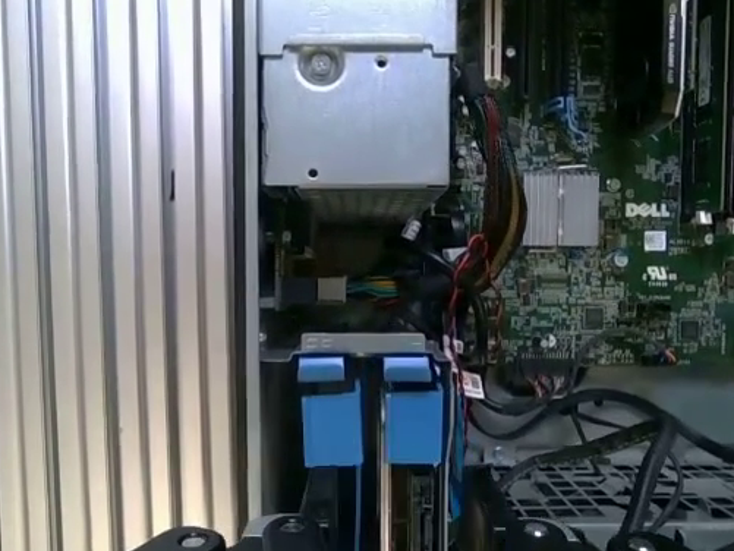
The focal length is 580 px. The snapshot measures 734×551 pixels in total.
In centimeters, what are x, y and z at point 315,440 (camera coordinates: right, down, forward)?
(-1.8, 5.9, 20.3)

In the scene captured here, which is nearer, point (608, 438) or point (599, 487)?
point (599, 487)

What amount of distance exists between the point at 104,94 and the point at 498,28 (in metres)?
0.236

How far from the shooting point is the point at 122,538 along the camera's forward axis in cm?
34.8

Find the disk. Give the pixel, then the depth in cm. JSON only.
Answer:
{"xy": [409, 540], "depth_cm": 20.9}

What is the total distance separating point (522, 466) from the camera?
0.337 m

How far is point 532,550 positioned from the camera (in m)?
0.104

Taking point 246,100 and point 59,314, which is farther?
point 59,314

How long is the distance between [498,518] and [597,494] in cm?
21.7

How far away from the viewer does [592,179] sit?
33.7cm

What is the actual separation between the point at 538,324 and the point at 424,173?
0.180 meters

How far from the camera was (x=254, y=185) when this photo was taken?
192 millimetres

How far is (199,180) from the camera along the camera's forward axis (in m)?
0.356

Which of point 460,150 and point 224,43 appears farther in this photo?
point 224,43

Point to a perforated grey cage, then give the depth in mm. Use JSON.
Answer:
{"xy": [616, 490], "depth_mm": 306}

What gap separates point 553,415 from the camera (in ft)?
1.154

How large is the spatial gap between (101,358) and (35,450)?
0.232 ft

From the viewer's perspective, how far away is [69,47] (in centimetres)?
35.3

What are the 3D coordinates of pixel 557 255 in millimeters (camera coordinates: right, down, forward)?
(112, -11, 345)
